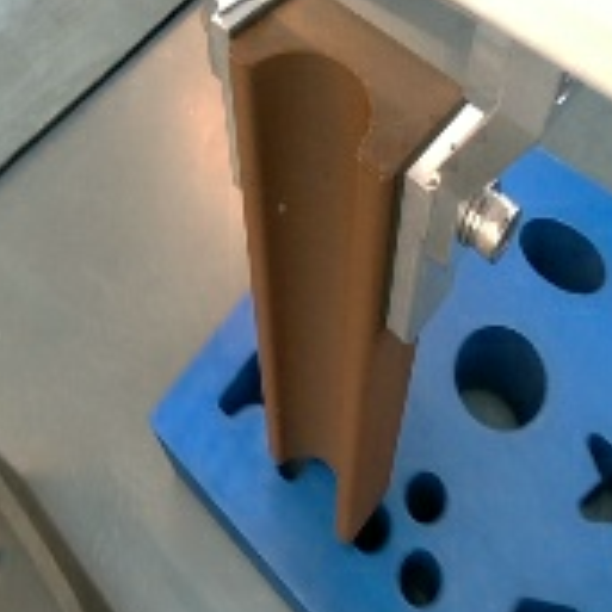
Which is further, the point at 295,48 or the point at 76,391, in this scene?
the point at 76,391

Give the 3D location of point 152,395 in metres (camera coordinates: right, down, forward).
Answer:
(-0.090, 0.040, 0.326)

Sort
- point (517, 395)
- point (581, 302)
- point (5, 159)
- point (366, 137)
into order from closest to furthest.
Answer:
1. point (366, 137)
2. point (581, 302)
3. point (517, 395)
4. point (5, 159)

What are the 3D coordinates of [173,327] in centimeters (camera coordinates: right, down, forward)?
(-8.2, 1.0, 34.6)

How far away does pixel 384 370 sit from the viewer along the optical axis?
0.152 metres

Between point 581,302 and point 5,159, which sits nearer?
point 581,302

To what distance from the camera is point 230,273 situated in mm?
360

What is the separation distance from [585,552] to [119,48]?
0.421 meters

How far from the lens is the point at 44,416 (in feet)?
1.069

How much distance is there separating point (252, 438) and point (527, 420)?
142mm

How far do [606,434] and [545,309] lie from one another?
53 millimetres

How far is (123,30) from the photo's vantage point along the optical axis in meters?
0.457

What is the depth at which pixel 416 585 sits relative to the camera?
25.2 centimetres

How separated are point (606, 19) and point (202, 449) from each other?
22.1 cm

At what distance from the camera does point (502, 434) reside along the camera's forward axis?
0.247 metres

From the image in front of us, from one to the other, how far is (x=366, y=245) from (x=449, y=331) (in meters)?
0.167

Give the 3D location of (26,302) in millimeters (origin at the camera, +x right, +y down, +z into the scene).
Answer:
(-182, -2, 363)

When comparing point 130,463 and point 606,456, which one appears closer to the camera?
point 606,456

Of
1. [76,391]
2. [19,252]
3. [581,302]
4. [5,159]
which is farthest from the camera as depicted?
[5,159]

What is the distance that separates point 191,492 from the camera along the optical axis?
0.982 ft

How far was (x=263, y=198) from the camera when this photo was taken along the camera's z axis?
14.5 cm

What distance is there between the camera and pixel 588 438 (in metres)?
0.244
